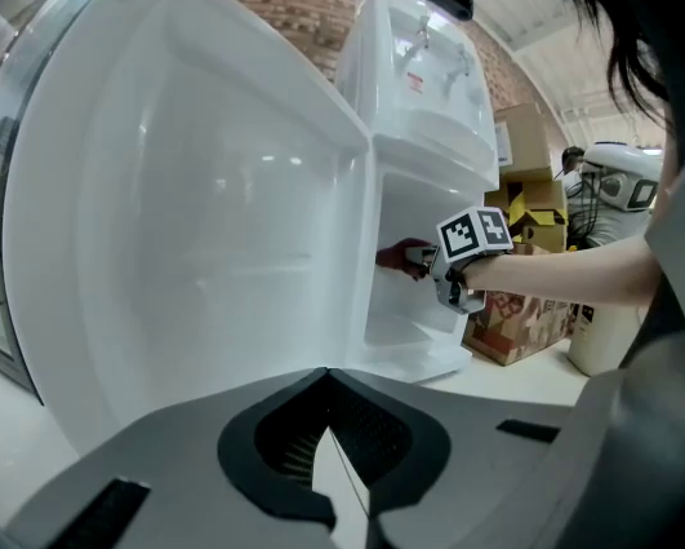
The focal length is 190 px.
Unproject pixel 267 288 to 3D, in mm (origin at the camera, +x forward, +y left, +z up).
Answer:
(171, 69, -13)

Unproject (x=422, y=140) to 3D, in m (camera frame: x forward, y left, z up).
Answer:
(0.236, -0.116, 0.190)

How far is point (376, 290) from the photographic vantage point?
1.627 ft

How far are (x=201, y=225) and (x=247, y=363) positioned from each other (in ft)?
0.425

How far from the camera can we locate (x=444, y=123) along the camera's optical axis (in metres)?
0.227

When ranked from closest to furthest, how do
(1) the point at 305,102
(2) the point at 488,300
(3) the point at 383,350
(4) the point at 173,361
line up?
(4) the point at 173,361
(1) the point at 305,102
(3) the point at 383,350
(2) the point at 488,300

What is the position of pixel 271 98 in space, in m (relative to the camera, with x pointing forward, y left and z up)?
(0.126, 0.058, 0.151)

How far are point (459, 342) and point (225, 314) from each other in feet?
1.517

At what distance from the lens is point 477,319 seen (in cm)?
49.7

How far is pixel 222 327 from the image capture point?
0.453 feet

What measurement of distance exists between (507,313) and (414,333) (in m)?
0.267

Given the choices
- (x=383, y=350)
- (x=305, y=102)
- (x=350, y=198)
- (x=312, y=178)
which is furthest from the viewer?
(x=383, y=350)

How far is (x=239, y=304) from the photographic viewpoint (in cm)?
14.8

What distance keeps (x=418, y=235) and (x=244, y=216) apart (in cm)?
46.3

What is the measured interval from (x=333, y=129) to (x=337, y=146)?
26 mm

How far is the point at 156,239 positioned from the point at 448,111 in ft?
1.570

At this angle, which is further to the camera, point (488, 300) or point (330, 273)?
point (488, 300)

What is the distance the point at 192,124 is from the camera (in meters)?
0.087

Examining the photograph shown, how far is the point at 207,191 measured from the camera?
0.361 ft

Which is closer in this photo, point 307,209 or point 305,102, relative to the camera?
point 305,102

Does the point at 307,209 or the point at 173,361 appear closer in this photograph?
the point at 173,361

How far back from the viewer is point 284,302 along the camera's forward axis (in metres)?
0.191

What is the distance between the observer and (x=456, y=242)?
0.853ft
